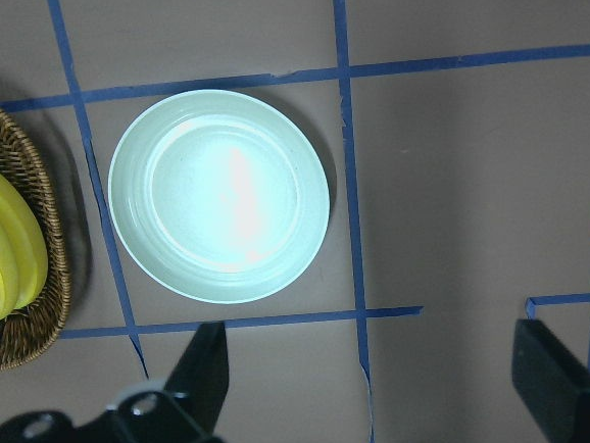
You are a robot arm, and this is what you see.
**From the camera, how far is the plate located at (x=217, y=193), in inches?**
Maybe 17.4 inches.

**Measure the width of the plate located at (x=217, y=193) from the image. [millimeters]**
I'd say 198 millimeters.

